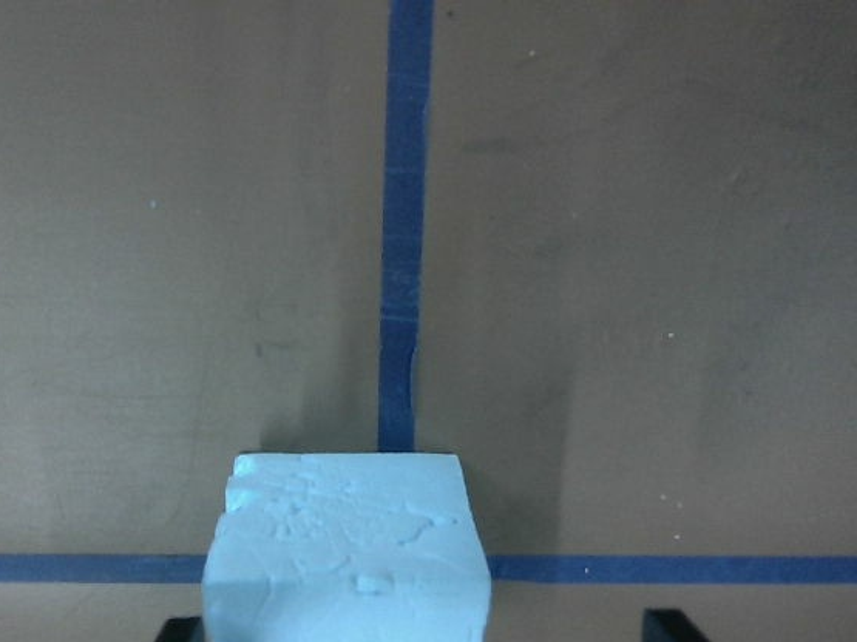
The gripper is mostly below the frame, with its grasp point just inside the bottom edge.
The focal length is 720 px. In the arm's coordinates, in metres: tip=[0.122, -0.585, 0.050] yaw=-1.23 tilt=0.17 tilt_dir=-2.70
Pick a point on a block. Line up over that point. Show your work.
Block: at (348, 577)
Spot straight below the gripper: (418, 628)
Offset right in the picture ≈ -0.015 m
Offset up in the picture ≈ 0.019 m
Picture right, in the arm's axes = (cos(yaw), sin(yaw)) = (cos(-1.23), sin(-1.23)) = (0.334, -0.942)
Picture up, in the arm's axes = (-sin(yaw), cos(yaw)) = (0.942, 0.334)
Move = offset right * picture right + offset up * picture up = -0.015 * (0.334, -0.942) + 0.019 * (0.942, 0.334) = (0.013, 0.020) m
Target = tip + move = (0.122, -0.585) + (0.013, 0.020) = (0.135, -0.565) m
Length of the move = sqrt(0.013^2 + 0.020^2) = 0.024 m
Already lined up (within 0.02 m)? 0.024 >= 0.02, so no
